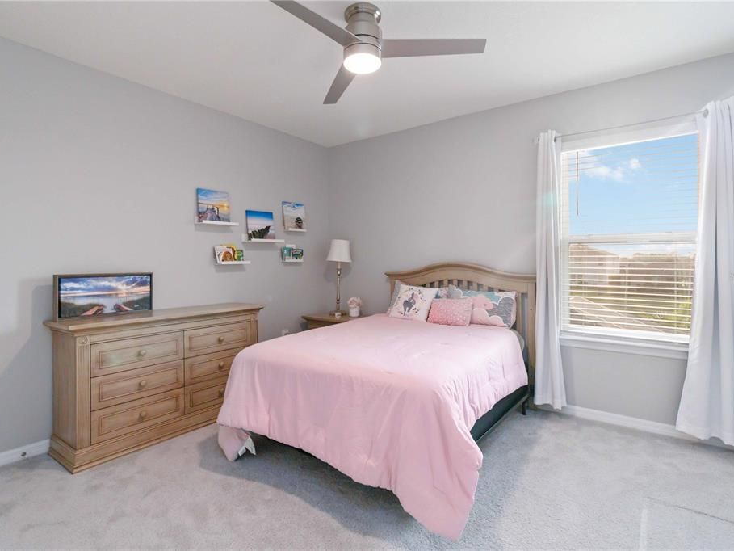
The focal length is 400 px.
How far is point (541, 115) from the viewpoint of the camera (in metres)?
3.35

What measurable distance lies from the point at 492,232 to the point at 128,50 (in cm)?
307

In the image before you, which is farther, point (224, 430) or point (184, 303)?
point (184, 303)

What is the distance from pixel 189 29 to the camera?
2333mm

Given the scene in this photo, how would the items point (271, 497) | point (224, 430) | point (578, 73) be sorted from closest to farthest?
point (271, 497) < point (224, 430) < point (578, 73)

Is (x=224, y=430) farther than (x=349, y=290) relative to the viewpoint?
No

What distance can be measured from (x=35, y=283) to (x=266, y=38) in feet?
7.03

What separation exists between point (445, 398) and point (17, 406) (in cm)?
266

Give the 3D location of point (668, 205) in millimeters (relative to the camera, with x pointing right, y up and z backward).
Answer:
(2143, 498, -2872)

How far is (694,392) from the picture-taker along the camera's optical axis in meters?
2.59

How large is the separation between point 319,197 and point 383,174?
835 mm

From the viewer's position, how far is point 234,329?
10.5 ft

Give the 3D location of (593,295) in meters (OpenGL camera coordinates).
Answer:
(1.80, -0.16, -3.20)

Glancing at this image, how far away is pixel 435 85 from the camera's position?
10.2ft

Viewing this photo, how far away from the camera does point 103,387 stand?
2454 mm

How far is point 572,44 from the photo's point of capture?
2520 millimetres

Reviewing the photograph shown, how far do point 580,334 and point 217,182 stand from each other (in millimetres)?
3339

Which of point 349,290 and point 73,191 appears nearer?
point 73,191

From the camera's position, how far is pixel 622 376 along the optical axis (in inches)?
118

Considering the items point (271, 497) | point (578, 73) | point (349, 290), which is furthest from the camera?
point (349, 290)

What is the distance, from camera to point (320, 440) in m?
2.00

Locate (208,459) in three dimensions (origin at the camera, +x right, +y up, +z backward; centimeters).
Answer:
(-98, -114, -246)

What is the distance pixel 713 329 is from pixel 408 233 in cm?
251
